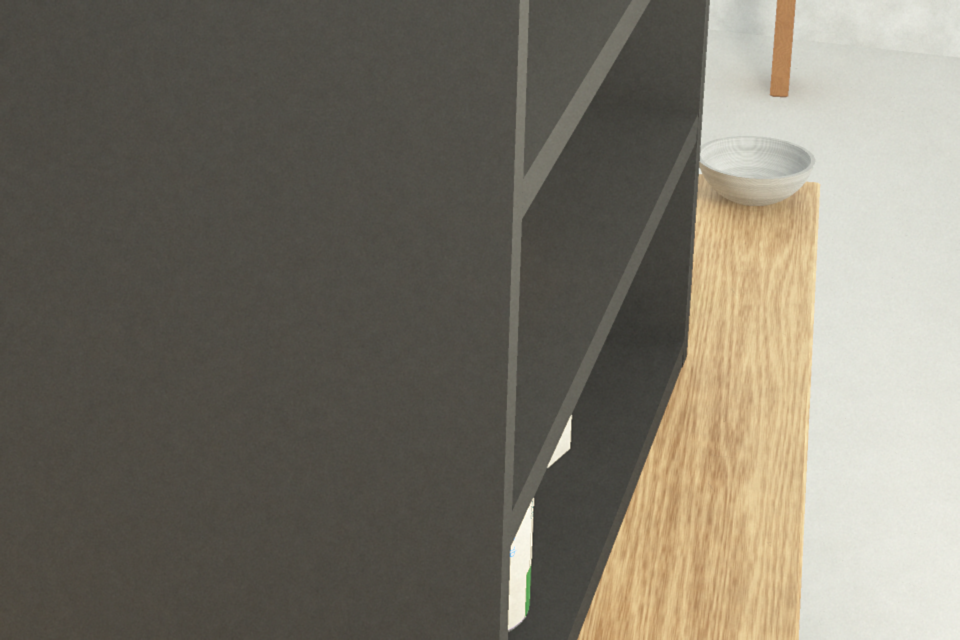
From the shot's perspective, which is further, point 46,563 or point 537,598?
point 537,598

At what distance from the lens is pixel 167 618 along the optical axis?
1099 millimetres

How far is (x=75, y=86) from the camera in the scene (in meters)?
1.005

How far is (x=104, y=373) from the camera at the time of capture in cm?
105.6

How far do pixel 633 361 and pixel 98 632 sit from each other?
50.7cm

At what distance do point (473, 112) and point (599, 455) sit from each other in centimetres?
48.3

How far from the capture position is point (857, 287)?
3.527 metres

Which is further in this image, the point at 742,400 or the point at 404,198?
the point at 742,400

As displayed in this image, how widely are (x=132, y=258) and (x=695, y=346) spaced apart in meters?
0.628

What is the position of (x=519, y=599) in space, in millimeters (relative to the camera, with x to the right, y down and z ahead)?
(19, 136, 1245)

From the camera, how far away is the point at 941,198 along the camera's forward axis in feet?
12.574

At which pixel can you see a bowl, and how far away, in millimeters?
[755, 168], 1845 millimeters

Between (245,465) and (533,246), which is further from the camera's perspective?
(533,246)

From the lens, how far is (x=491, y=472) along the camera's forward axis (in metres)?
1.032

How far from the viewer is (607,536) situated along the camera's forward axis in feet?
4.399

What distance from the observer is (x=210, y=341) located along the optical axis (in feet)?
3.405

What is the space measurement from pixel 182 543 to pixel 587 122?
1.599 ft

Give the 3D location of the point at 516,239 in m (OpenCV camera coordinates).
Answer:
(0.014, -0.031, 0.997)
